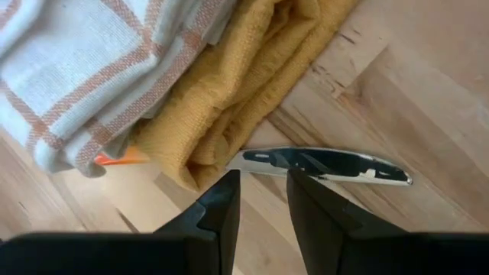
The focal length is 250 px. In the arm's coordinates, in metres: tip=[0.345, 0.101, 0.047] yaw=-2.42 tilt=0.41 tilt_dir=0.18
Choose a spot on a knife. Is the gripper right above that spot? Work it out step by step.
Knife: pixel (321, 165)
Spot straight below the gripper: (289, 156)
Gap right in the image: about 0.020 m
Gap up in the image: about -0.004 m
Image right, in the arm's axes = (cos(yaw), sin(yaw)) = (cos(-2.42), sin(-2.42)) = (-0.751, -0.661)
Image up, in the arm's axes = (-sin(yaw), cos(yaw)) = (0.661, -0.751)
Move = gap right * image right + gap up * image up = 0.020 * (-0.751, -0.661) + (-0.004) * (0.661, -0.751) = (-0.018, -0.010) m
Target = tip + move = (0.345, 0.101) + (-0.018, -0.010) = (0.327, 0.091) m
Distance to move = sqrt((-0.018)^2 + (-0.010)^2) = 0.021 m
Lined up (within 0.02 m)? 0.021 >= 0.02, so no
